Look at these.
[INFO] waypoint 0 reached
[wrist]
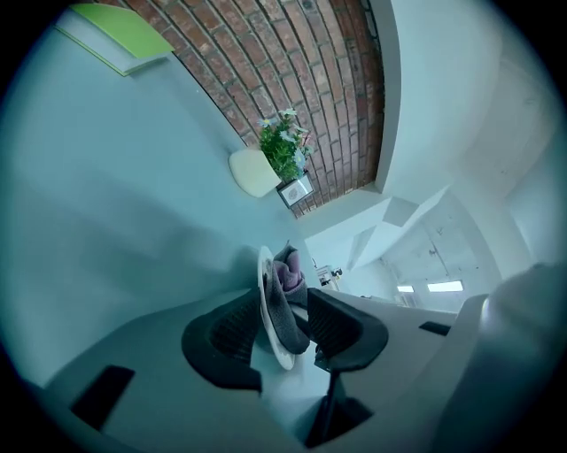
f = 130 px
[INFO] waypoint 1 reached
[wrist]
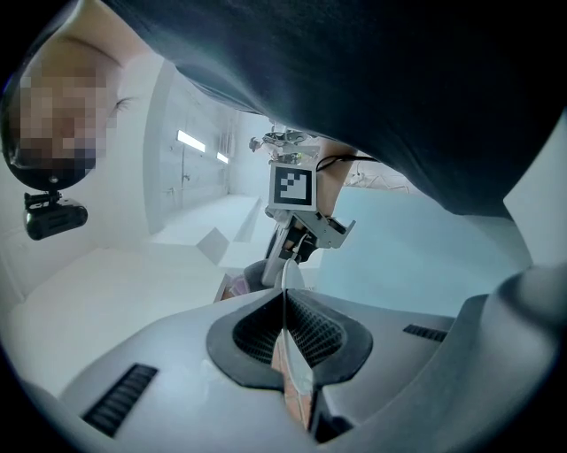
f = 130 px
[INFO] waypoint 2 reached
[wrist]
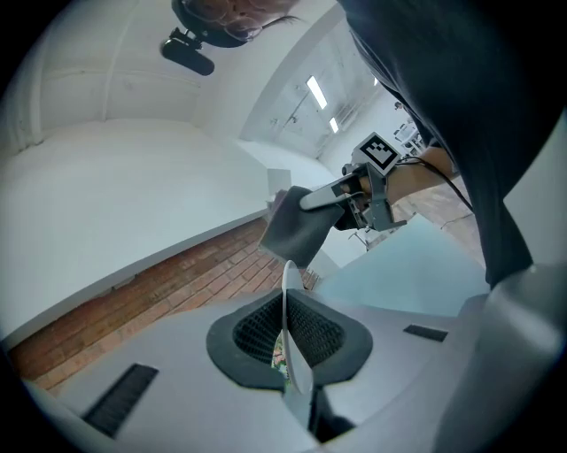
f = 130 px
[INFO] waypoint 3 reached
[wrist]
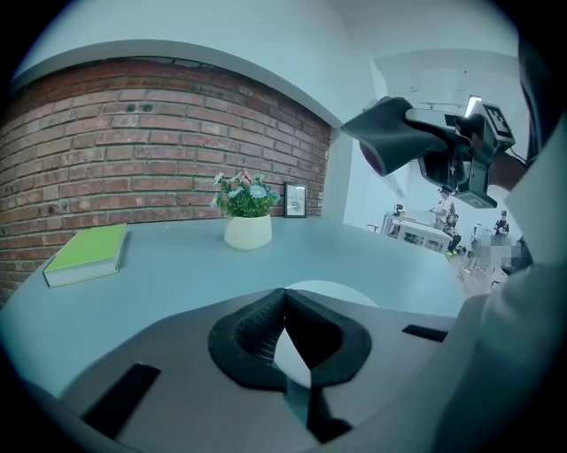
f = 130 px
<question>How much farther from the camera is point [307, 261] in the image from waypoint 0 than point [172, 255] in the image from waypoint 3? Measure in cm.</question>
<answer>41.2</answer>
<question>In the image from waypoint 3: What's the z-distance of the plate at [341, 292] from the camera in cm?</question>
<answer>17.4</answer>
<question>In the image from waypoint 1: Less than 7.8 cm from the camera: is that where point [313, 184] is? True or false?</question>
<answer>False.</answer>
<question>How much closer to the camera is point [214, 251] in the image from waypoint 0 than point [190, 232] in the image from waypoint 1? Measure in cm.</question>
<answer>89.4</answer>
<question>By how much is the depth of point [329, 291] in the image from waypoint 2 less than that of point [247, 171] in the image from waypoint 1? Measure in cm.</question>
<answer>442.4</answer>
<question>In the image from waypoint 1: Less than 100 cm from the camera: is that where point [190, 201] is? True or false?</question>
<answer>False.</answer>
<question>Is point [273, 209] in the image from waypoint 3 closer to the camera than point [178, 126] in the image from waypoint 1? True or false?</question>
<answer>True.</answer>
